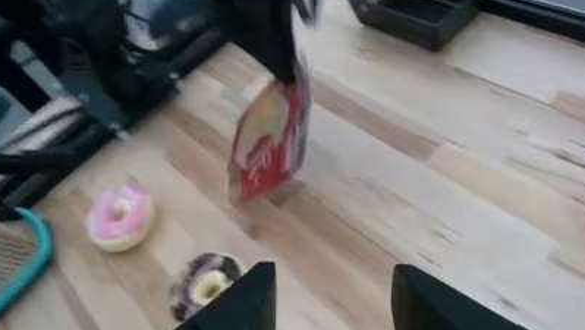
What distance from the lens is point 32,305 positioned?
531 mm

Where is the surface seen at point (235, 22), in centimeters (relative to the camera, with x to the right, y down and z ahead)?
(-4.7, -11.5, 39.9)

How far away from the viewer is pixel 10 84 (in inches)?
56.05

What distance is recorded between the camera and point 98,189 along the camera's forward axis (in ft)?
2.031

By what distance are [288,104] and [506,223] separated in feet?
0.737

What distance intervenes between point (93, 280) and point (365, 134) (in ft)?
1.145

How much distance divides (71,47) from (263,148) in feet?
1.029

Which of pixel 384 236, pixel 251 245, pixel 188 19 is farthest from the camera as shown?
pixel 251 245

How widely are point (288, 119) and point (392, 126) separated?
0.160m

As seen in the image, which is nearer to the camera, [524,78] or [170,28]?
[170,28]

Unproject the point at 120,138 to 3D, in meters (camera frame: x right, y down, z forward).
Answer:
(-0.238, -0.036, 0.667)

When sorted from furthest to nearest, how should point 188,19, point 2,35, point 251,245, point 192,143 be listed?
1. point 2,35
2. point 192,143
3. point 251,245
4. point 188,19

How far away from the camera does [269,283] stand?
9.3cm

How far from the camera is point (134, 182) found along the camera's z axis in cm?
60.7

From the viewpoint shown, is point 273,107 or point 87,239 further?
point 87,239

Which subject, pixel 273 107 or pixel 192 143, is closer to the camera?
pixel 273 107

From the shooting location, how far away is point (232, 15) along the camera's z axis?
0.391 meters

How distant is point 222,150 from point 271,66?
0.201 m

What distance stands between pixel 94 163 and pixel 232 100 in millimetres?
208

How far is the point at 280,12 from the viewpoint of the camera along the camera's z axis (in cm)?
39.8

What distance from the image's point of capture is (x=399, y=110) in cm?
55.1

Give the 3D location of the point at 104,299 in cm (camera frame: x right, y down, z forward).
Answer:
(-20.4, 14.7, 50.7)

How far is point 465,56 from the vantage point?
57.2cm
